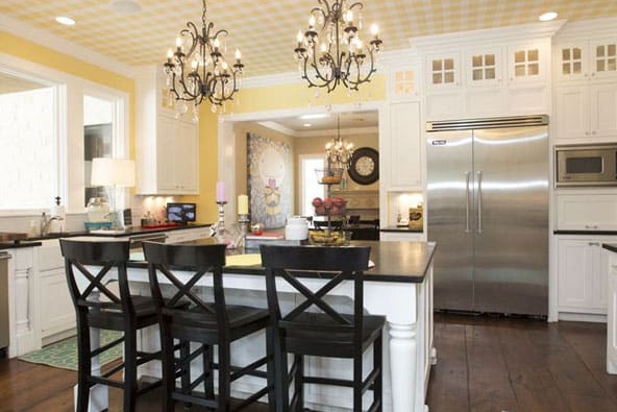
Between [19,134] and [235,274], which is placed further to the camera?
[19,134]

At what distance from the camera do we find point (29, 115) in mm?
4400

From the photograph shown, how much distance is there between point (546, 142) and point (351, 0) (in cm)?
236

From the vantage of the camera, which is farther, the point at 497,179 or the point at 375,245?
the point at 497,179

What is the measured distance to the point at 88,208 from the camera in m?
4.79

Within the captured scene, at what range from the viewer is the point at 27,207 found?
14.3 ft

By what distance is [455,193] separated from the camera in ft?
14.6

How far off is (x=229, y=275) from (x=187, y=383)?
66 cm

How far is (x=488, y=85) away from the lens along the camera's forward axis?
4.42 metres

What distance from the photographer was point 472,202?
4388mm

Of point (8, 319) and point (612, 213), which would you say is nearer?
point (8, 319)

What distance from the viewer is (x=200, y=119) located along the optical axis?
20.2 ft

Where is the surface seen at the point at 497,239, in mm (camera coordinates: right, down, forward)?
(1940, 342, 4322)

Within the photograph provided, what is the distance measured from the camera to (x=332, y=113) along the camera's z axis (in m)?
5.38

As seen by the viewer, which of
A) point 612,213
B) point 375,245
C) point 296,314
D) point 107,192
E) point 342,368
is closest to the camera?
point 296,314

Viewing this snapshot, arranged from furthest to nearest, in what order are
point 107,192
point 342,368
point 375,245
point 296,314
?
point 107,192 → point 375,245 → point 342,368 → point 296,314

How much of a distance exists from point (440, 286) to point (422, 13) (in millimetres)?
2705

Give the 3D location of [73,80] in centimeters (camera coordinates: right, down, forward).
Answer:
(-250, -133, 471)

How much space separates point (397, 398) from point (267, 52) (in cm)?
409

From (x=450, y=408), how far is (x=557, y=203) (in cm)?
282

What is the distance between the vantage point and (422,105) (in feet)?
15.5

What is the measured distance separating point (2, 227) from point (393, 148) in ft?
12.9

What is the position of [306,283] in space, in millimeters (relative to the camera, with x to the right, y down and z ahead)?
(-4, 355, 1977)
